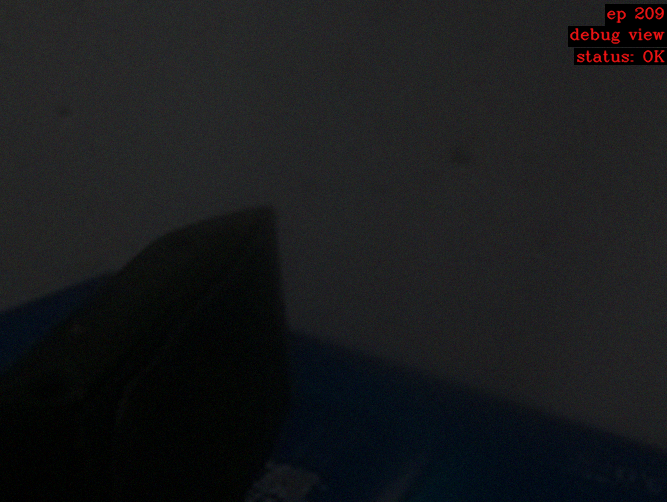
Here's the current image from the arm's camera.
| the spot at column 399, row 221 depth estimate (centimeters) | 32.9 |
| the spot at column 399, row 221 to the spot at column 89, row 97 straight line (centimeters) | 12.7 |
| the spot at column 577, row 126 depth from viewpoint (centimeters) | 29.7 |
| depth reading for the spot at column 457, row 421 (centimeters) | 30.9 |
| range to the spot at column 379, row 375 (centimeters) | 33.2 |
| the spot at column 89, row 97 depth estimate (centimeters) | 36.4 |
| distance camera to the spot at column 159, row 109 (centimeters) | 35.4 |
